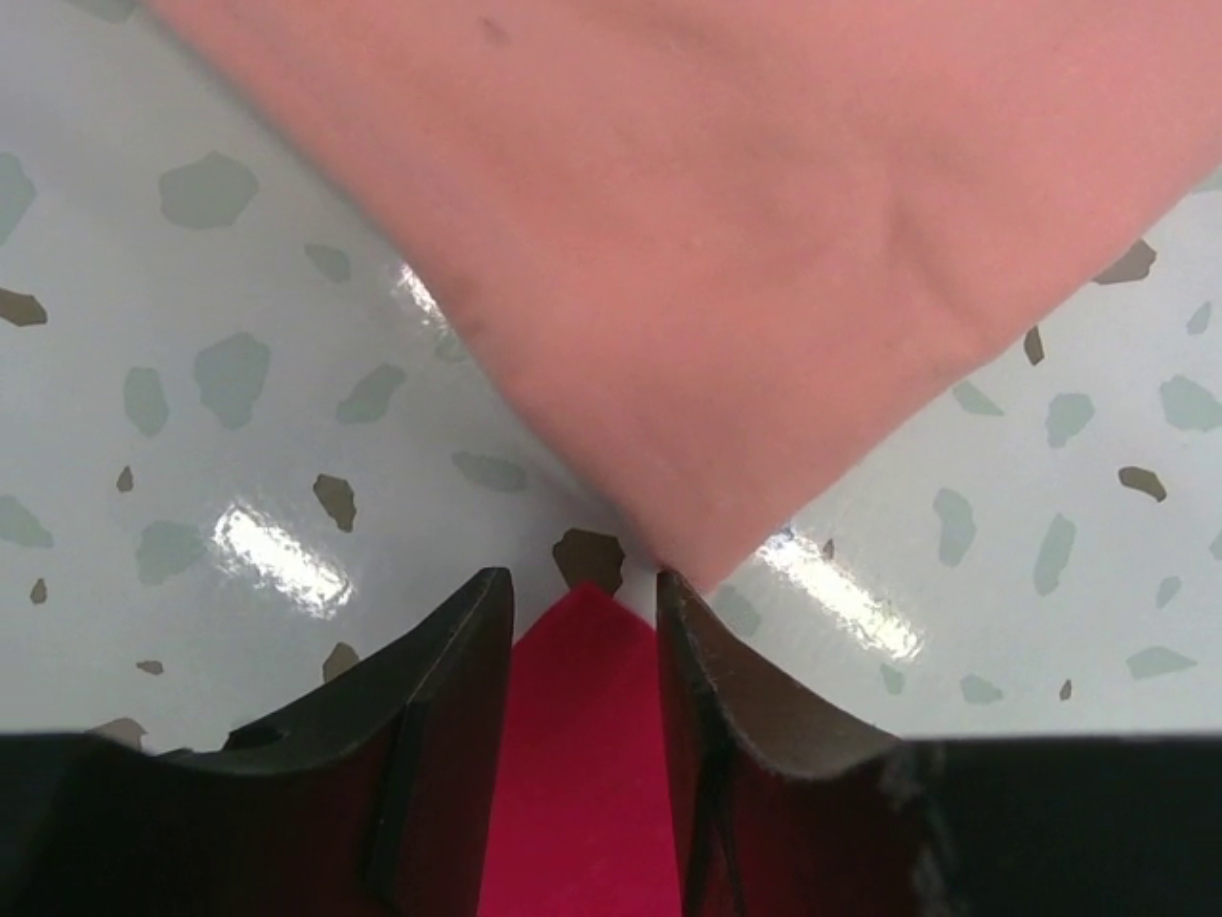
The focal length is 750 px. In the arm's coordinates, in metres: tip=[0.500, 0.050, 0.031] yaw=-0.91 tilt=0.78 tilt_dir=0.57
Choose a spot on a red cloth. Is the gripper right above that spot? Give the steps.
Red cloth: pixel (579, 845)
Spot straight below the gripper: (578, 570)
Gap right in the image ≈ 0.001 m
Gap up in the image ≈ -0.064 m
Image right, in the arm's axes = (cos(yaw), sin(yaw)) = (cos(-0.91), sin(-0.91)) = (0.614, -0.790)
Image up, in the arm's axes = (-sin(yaw), cos(yaw)) = (0.790, 0.614)
Move = gap right × image right + gap up × image up = 0.001 × (0.614, -0.790) + (-0.064) × (0.790, 0.614) = (-0.050, -0.040) m
Goal = tip + move = (0.500, 0.050) + (-0.050, -0.040) = (0.450, 0.010) m
Length of the move = √((-0.050)² + (-0.040)²) = 0.064 m
Lined up (within 0.02 m)? 0.064 ≥ 0.02, so no
